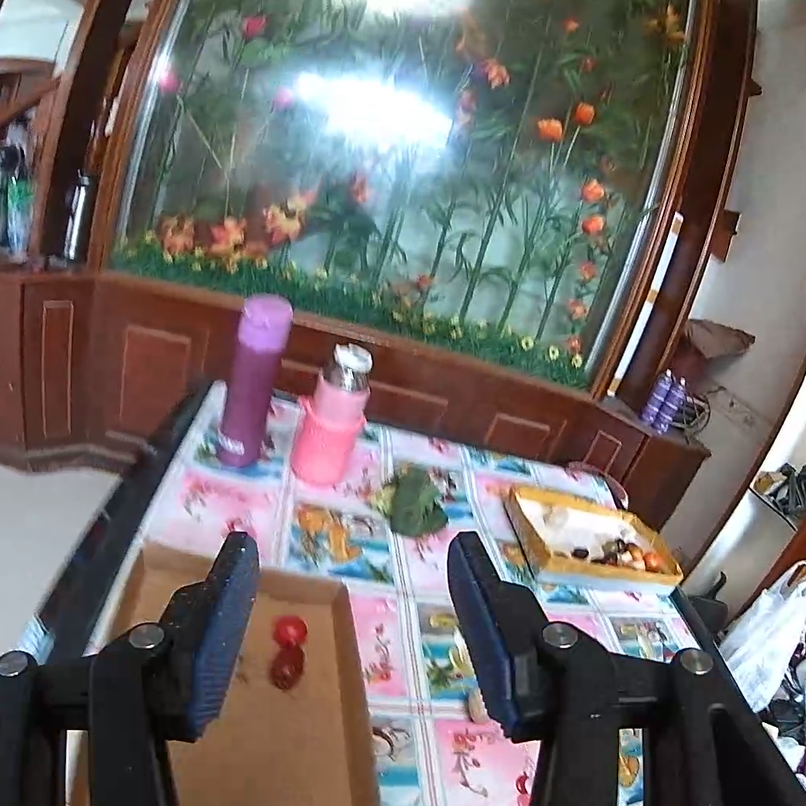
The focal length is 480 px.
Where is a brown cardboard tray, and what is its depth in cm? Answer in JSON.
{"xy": [295, 765], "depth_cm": 29.4}
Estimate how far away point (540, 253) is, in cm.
147.3
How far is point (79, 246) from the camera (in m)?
1.341
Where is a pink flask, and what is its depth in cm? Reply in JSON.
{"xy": [333, 416], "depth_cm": 60.6}
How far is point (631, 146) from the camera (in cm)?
126.1
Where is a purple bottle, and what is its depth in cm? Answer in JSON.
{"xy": [252, 381], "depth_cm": 58.3}
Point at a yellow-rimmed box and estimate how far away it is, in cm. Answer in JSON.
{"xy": [593, 536], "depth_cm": 72.7}
